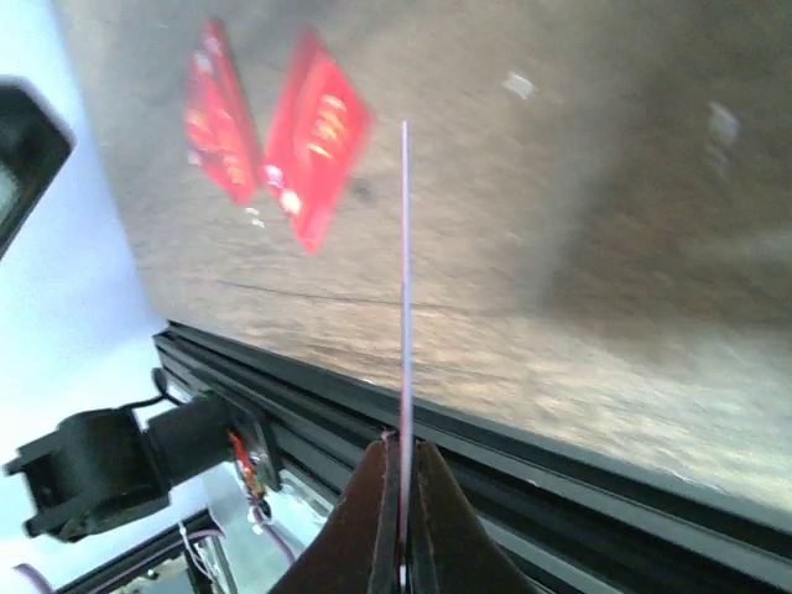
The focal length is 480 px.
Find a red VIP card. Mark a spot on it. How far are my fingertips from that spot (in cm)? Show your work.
Where the fingertips would meet: pixel (401, 471), depth ≈ 9.5 cm
Red VIP card: pixel (224, 149), depth ≈ 27.6 cm
Ahead = object depth − fingertip depth = 27.6 − 9.5 = 18.1 cm
Right of the fingertips ≈ -9.9 cm
Down from the fingertips ≈ -11.9 cm
Straight-line distance = √(ahead² + right² + down²) = √(18.1² + (-9.9)² + (-11.9)²) = 23.8 cm
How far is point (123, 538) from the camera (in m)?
0.65
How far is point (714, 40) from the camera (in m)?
0.09
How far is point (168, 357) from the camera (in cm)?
60.4
